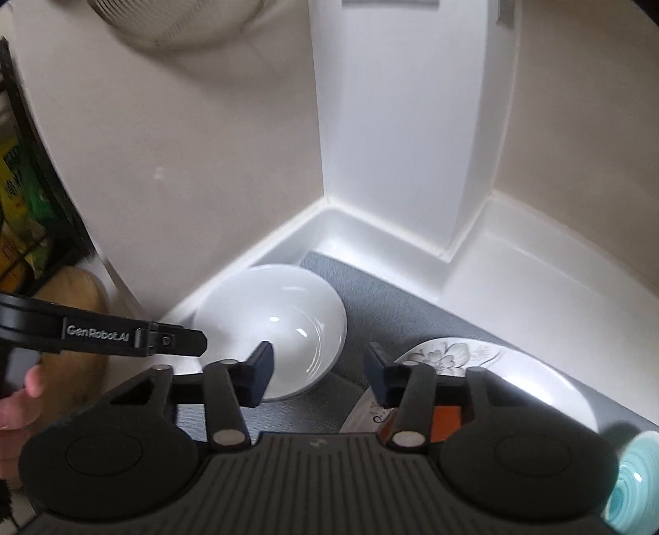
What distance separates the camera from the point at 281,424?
221 millimetres

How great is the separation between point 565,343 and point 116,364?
18.63 inches

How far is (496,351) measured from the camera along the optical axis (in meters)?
0.213

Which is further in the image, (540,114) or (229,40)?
(540,114)

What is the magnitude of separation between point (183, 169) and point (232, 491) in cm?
20.9

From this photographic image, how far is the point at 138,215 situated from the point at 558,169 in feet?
1.371

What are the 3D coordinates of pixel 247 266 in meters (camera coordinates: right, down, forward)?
(-0.060, -0.009, 0.280)

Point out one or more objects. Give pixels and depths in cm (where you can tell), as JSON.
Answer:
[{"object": "red-orange plate", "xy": [446, 415]}, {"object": "grey mat", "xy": [392, 304], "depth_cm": 28.3}, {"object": "small teal bowl", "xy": [631, 481]}, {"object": "white flowered plate", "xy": [506, 370]}, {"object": "white pillar", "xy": [403, 122], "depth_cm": 22.8}, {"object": "metal strainer", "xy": [172, 20]}]

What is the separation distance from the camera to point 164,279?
23.1 cm

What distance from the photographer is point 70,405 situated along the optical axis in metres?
0.228

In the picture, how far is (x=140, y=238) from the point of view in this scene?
198mm

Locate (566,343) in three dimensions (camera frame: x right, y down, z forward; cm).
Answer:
(26.4, 6.9, 23.3)

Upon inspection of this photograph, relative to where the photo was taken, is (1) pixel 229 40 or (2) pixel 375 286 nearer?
(1) pixel 229 40

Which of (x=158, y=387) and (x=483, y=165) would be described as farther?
(x=483, y=165)

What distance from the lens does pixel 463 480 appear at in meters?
0.041

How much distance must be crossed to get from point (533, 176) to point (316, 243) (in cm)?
27.8

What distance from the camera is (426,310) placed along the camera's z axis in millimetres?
273

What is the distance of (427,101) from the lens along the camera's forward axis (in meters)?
0.200
